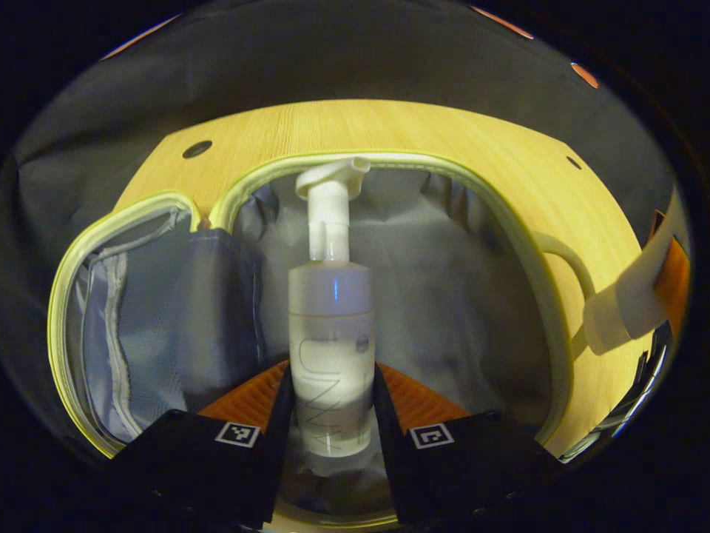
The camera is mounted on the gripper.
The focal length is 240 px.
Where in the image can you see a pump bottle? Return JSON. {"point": [331, 325]}
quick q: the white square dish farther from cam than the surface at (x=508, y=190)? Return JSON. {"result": null}
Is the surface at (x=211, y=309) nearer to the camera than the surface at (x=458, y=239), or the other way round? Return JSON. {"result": "surface at (x=211, y=309)"}
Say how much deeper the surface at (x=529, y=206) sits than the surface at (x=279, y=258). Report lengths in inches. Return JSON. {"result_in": 2.6}
